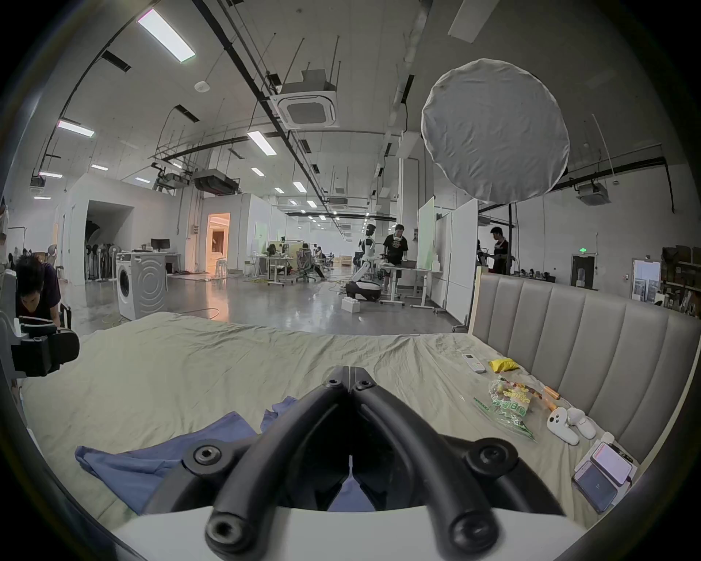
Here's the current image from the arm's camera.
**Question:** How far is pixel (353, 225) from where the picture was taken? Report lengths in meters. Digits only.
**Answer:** 7.475

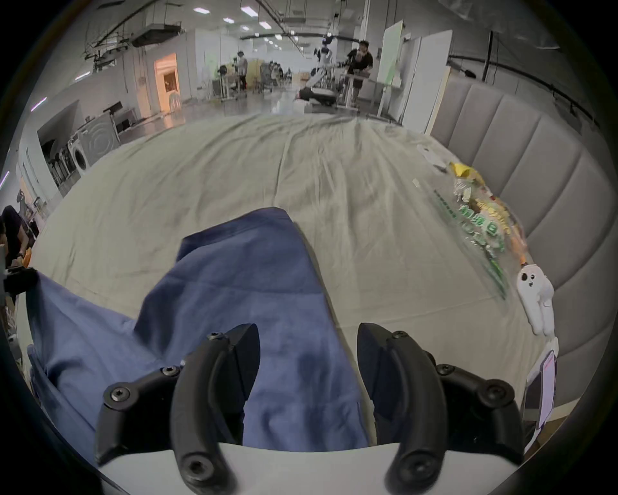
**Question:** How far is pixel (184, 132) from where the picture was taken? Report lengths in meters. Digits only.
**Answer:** 0.485

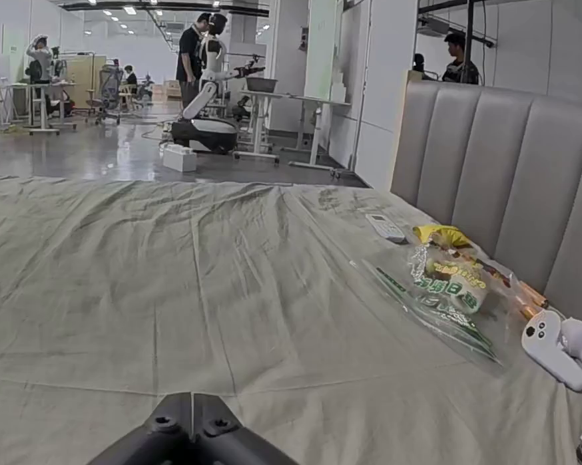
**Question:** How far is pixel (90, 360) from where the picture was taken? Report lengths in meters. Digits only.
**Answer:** 0.327

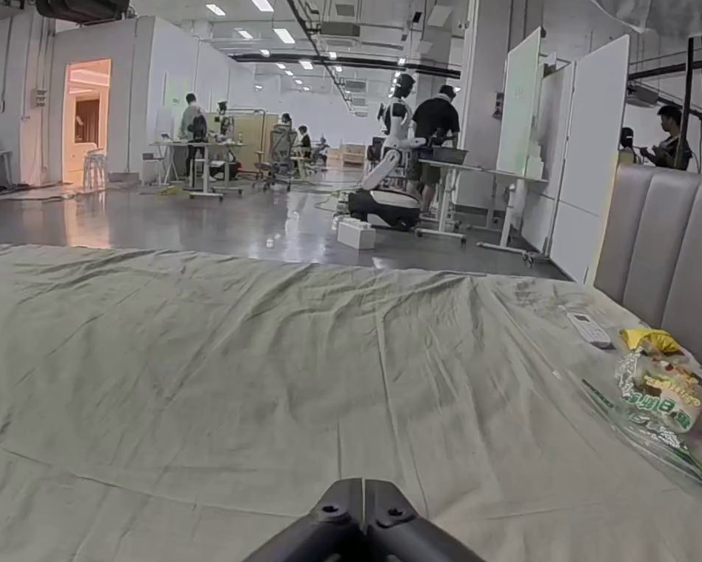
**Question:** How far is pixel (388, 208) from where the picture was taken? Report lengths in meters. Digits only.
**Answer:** 4.027

